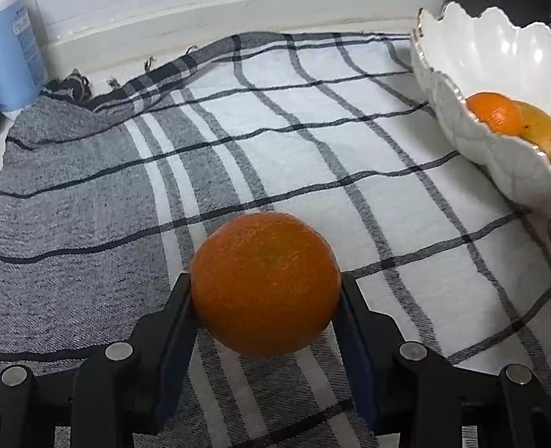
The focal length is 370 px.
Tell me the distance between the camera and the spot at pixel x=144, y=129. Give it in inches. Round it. 10 inches
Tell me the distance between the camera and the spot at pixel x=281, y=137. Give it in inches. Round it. 10 inches
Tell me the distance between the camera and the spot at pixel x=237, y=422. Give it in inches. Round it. 6 inches
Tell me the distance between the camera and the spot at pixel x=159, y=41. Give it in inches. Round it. 13 inches
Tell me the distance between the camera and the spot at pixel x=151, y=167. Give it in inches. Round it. 9 inches
